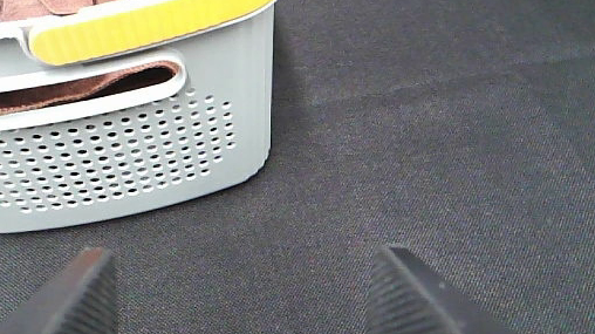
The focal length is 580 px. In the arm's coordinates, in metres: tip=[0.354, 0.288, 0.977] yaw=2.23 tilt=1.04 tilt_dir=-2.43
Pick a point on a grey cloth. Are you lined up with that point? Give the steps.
Grey cloth: pixel (446, 54)
Where the gripper would land, going straight down: below the picture
Gap right in the picture ≈ 0.164 m
Gap up in the picture ≈ 0.319 m
Picture right, in the arm's axes = (cos(yaw), sin(yaw)) = (cos(2.23), sin(2.23)) = (-0.612, 0.790)
Picture up, in the arm's axes = (-sin(yaw), cos(yaw)) = (-0.790, -0.612)
Move = gap right × picture right + gap up × picture up = 0.164 × (-0.612, 0.790) + 0.319 × (-0.790, -0.612) = (-0.352, -0.066) m
Target = tip + move = (0.354, 0.288) + (-0.352, -0.066) = (0.002, 0.222) m
Length of the move = √((-0.352)² + (-0.066)²) = 0.358 m
Lined up (within 0.02 m)? 0.358 ≥ 0.02, so no
